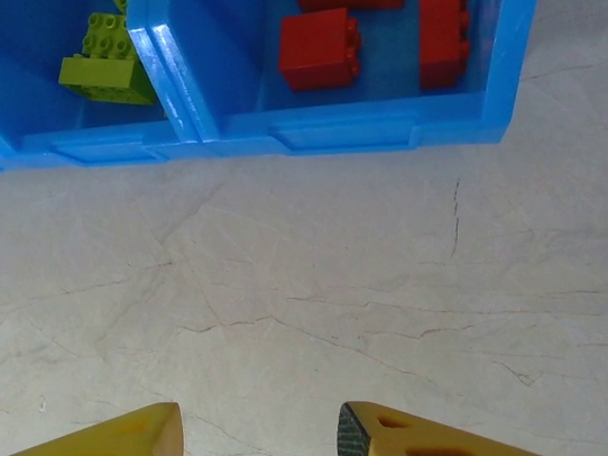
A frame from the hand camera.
**Question:** Suppose the red lego at pixel column 320, row 47 stays put and the lime green brick at pixel column 100, row 79 is blown away from it. Would the lime green brick at pixel column 100, row 79 drift to the right in the photo?
(A) yes
(B) no
**Answer:** B

**Question:** To switch this shot from landscape to portrait, suppose you rotate it a quarter turn to the left, counterclockwise. Would the lime green brick at pixel column 100, row 79 then sit below or above the red lego at pixel column 320, row 47?
(A) above
(B) below
**Answer:** B

